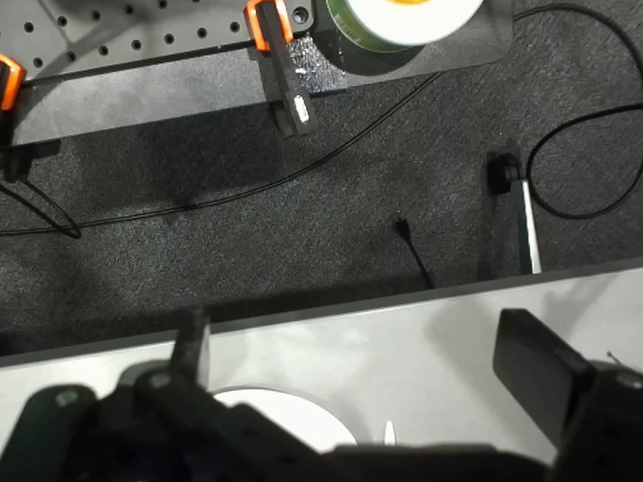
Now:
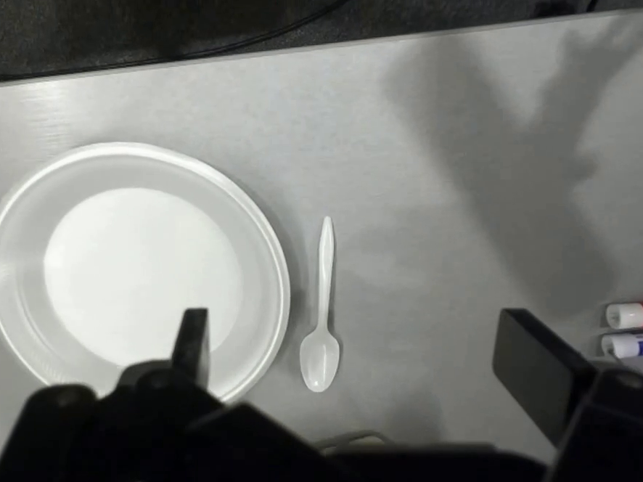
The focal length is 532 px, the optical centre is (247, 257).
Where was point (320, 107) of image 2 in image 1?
[382, 348]
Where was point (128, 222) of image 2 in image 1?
hidden
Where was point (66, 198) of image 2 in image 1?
hidden
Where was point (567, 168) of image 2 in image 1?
hidden
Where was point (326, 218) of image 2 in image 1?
[389, 422]
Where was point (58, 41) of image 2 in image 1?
[83, 198]
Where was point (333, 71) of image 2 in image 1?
[390, 325]
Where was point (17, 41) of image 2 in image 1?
[46, 200]
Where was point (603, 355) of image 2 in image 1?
out of view
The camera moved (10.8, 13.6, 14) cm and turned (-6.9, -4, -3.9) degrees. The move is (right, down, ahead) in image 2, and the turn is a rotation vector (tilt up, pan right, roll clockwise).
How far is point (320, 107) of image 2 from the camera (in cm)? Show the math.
In image 1: (382, 348)
Lens distortion: small
With the camera's turn undone = (382, 348) rotated by (6.9, 4, 3.9) degrees = (416, 295)
Shift in y = 295 - 107 = 188 px
Pixels from centre = 295 - 257 = 38 px
Depth = (focal length × move down - pixels from centre × move ahead) / shift = (532 × 13.6 - 38 × 14) / 188 = (7235.2 - 532) / 188 = 6703.2 / 188 = 35.7 cm
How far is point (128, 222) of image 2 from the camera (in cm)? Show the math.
In image 1: hidden, so can't triangulate
Depth ≈ 39.0 cm
